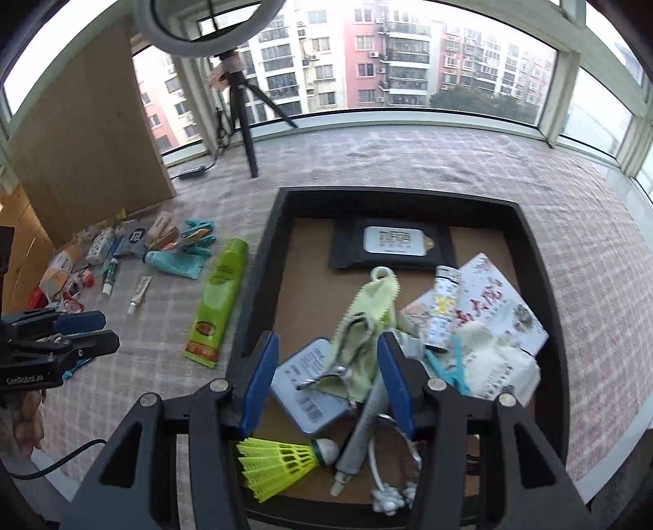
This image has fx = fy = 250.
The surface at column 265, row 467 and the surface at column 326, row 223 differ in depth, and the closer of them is the surface at column 265, row 467.
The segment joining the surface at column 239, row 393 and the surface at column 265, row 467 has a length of 4.9 inches.
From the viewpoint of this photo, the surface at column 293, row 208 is 12.4 inches away.
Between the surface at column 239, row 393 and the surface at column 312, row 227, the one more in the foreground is the surface at column 239, row 393.
